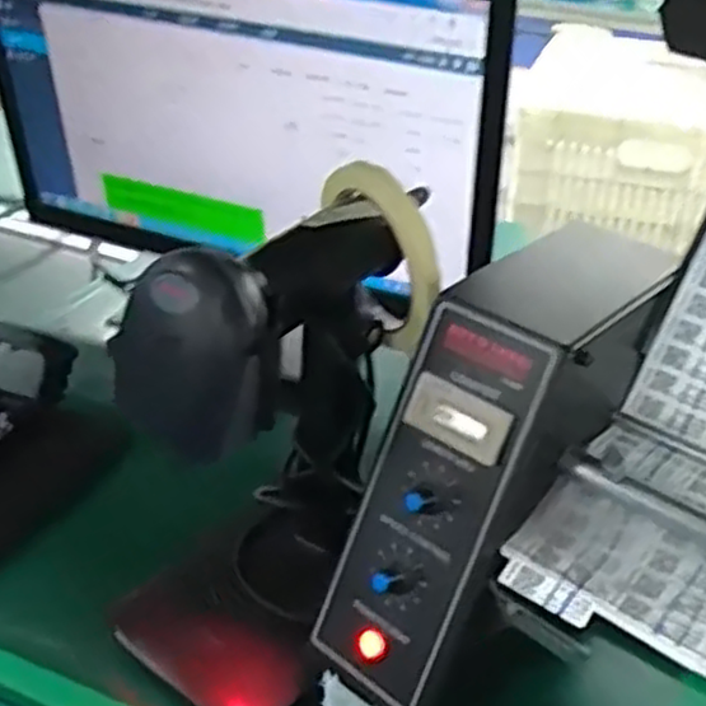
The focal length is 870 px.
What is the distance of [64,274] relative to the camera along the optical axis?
2.982 feet

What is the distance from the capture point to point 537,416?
0.368 m

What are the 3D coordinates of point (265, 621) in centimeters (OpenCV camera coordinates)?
(-5.0, 15.3, 50.8)

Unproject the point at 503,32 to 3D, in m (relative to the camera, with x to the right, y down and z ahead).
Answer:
(0.095, -0.202, 0.539)

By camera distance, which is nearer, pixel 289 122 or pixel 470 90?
pixel 470 90

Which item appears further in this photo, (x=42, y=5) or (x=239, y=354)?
(x=42, y=5)

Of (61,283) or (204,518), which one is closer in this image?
(204,518)

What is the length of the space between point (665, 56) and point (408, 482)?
72.27 inches

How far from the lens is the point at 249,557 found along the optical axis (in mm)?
525

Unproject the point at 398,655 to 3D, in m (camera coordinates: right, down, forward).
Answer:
(0.021, 0.137, 0.401)

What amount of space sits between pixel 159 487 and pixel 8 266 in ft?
1.467

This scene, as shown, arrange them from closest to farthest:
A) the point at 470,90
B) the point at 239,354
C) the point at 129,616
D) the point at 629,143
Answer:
the point at 239,354
the point at 129,616
the point at 470,90
the point at 629,143

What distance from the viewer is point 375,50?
581mm

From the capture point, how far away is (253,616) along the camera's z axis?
51.2cm

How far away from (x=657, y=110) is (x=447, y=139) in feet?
4.614

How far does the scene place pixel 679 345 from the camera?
421 mm

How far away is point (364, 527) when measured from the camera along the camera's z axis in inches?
16.46

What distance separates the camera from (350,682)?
0.417m

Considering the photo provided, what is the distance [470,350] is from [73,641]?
0.952 feet

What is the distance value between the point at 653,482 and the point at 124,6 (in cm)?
49.2

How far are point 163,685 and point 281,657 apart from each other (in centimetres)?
6.4

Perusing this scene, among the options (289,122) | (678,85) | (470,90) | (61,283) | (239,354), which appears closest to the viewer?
(239,354)

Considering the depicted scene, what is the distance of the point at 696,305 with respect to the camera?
413 mm
